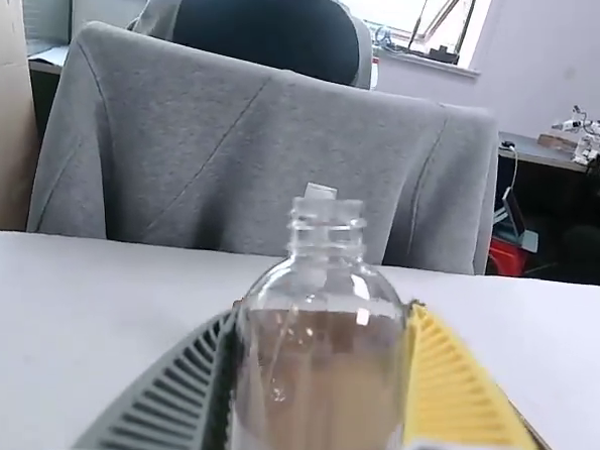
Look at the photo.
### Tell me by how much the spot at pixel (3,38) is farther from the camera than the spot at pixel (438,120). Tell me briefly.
Around 23.5 in, I think.

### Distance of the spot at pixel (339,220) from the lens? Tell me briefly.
Its depth is about 4.3 in.

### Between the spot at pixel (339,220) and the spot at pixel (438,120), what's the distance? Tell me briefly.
My estimate is 17.7 in.

